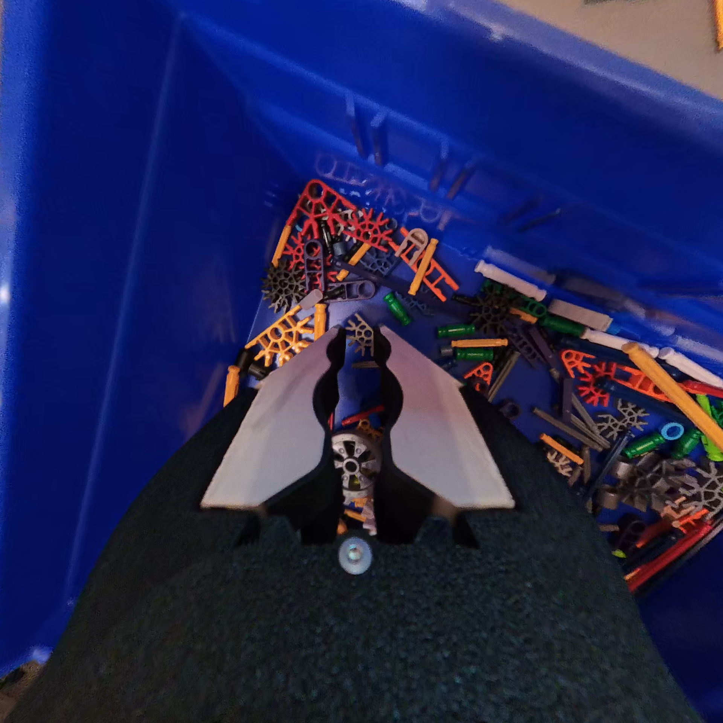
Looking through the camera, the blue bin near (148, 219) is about 8.2 cm away.
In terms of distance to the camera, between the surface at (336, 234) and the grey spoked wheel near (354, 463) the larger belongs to the grey spoked wheel near (354, 463).
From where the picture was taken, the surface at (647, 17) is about 11.4 cm away.
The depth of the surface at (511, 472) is 6.9 cm.
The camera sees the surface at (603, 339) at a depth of 13.8 cm.
